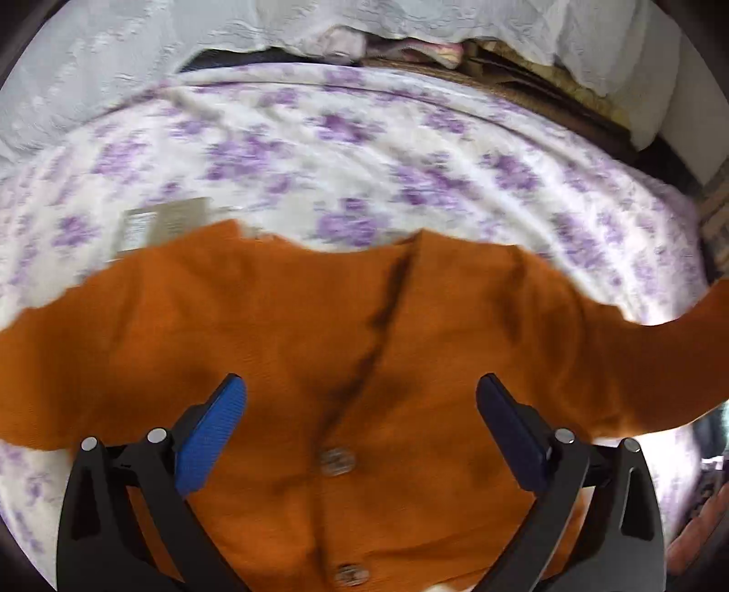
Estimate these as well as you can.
Say the depth of the surface at (x=408, y=270). I need it in metres. Answer in a sentence.
The surface at (x=408, y=270) has a depth from the camera of 0.162 m.
is the surface at (x=307, y=527) behind the surface at (x=148, y=295) depth-wise
Reply YES or NO.
NO.
I'm wondering how far the surface at (x=307, y=527) is from the surface at (x=259, y=158). I need it in metres. Answer in a sentence.
Between the surface at (x=259, y=158) and the surface at (x=307, y=527), the distance is 0.251 m.
How far off is the surface at (x=449, y=237) from whoever took this picture? I need it in metres. Answer in a sentence.
The surface at (x=449, y=237) has a depth from the camera of 0.175 m.
For the log: distance between the surface at (x=408, y=270) and the surface at (x=449, y=237)? I need it in metres. Answer in a sentence.
A straight line from the surface at (x=408, y=270) to the surface at (x=449, y=237) would be 0.041 m long.
Next, the distance between the surface at (x=148, y=295) and the surface at (x=379, y=57). I need it in metres. Answer in a sentence.
As the crow flies, the surface at (x=148, y=295) to the surface at (x=379, y=57) is 0.439 m.
